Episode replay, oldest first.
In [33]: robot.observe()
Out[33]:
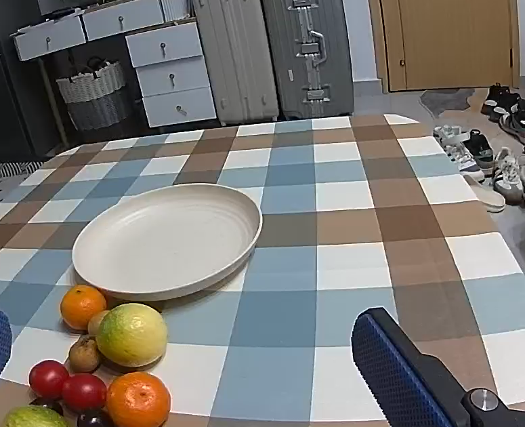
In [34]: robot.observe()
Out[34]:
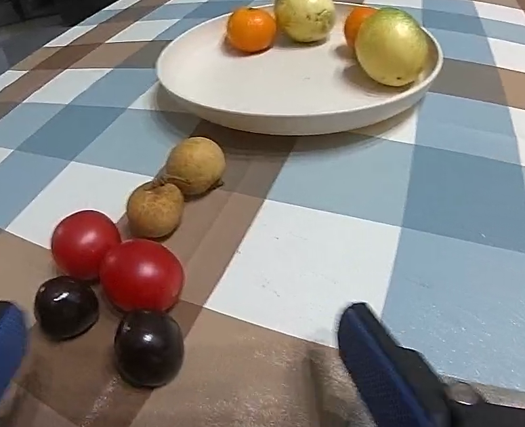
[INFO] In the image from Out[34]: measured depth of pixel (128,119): 0.29 m
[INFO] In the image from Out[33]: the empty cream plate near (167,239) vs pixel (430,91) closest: The empty cream plate near (167,239)
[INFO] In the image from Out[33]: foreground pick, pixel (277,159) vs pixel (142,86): Pixel (277,159)
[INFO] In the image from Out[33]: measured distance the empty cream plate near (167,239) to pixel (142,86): 1.92 m
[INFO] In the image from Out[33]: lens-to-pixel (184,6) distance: 1.91 m
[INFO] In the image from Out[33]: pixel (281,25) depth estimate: 1.86 m
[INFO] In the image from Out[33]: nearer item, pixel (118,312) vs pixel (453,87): Pixel (118,312)
